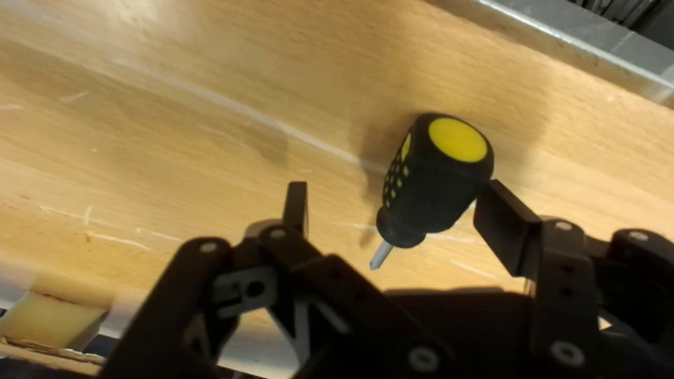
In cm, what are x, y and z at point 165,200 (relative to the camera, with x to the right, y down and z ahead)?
(-9.4, 0.8, 20.7)

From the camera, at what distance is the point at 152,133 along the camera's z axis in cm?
17.1

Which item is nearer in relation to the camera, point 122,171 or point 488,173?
point 488,173

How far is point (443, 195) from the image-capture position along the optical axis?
5.25 inches

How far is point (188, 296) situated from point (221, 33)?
0.087 meters

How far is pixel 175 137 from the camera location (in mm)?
170

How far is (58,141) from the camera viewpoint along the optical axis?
185 millimetres

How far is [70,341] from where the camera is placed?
1.051 ft

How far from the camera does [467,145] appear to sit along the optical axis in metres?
0.131

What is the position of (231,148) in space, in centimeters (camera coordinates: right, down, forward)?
(-4.8, -1.6, 17.0)

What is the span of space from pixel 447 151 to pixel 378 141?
0.034 metres

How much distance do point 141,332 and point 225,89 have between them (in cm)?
9.4

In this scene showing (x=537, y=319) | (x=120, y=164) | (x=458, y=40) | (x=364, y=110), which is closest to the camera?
(x=537, y=319)

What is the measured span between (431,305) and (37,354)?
0.340 metres

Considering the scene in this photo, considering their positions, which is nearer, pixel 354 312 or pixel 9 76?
pixel 354 312

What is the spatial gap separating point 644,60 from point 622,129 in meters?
0.034

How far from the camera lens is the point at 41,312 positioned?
32.9 centimetres

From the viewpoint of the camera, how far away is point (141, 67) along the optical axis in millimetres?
146

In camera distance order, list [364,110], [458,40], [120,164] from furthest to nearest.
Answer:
1. [120,164]
2. [364,110]
3. [458,40]

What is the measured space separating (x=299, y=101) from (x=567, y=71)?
0.298ft

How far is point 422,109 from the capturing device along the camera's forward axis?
0.140 m

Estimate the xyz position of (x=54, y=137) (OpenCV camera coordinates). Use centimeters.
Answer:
(-13.6, -2.3, 18.3)
